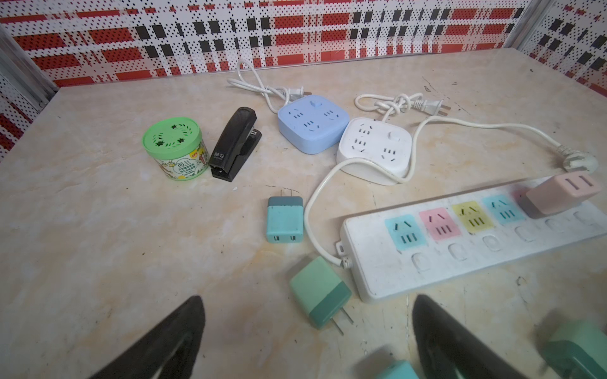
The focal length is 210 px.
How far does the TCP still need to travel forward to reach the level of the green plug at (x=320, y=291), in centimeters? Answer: 7.1 centimeters forward.
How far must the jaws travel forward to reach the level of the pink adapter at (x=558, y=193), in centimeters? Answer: Approx. 12.3 centimeters.
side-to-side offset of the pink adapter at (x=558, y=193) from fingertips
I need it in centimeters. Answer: From here, 25.2 centimeters right.
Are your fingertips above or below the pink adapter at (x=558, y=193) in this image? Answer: The fingertips appear below the pink adapter at (x=558, y=193) in the image.
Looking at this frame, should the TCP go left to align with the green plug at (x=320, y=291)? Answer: no
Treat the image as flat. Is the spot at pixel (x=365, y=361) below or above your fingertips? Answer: In the image, the spot at pixel (x=365, y=361) is below the fingertips.
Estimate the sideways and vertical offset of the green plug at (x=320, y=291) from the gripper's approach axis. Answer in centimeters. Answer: The gripper should go 1.2 centimeters right and 7.8 centimeters down.
